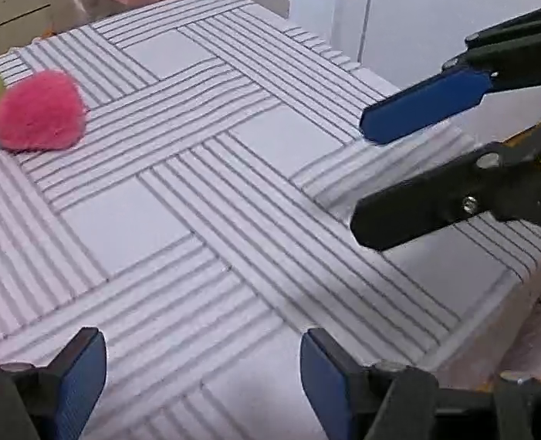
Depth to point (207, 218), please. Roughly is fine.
About 324 mm
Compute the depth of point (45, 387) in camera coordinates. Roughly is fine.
About 104 mm
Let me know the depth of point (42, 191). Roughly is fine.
About 325 mm
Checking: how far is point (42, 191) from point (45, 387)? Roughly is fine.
About 245 mm
